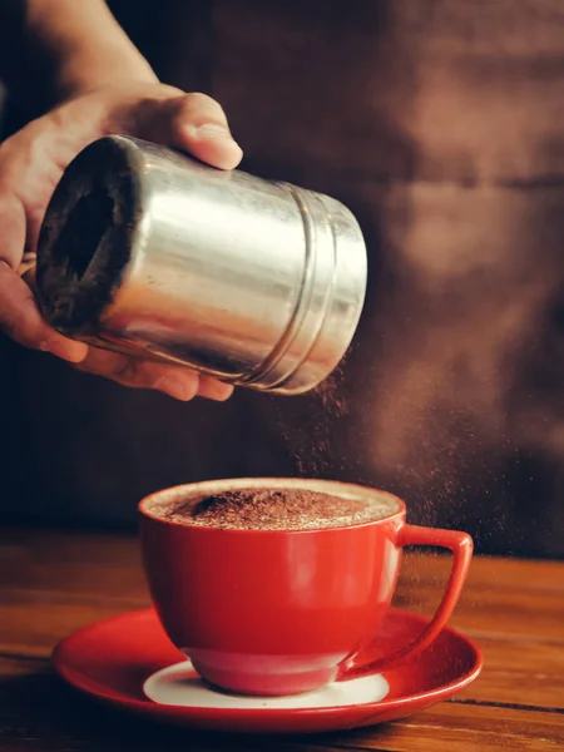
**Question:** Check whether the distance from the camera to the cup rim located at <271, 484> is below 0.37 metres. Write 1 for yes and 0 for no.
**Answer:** 0

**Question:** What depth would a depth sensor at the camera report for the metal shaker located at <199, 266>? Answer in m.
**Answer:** 0.461 metres

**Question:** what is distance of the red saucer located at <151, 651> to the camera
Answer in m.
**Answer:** 0.531 metres

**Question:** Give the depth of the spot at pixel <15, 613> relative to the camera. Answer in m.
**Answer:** 0.600 metres

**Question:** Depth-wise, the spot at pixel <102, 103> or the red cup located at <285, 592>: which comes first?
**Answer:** the red cup located at <285, 592>

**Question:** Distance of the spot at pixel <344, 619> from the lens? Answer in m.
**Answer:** 0.483 metres

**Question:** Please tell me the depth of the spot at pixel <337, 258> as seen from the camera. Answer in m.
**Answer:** 0.494 metres

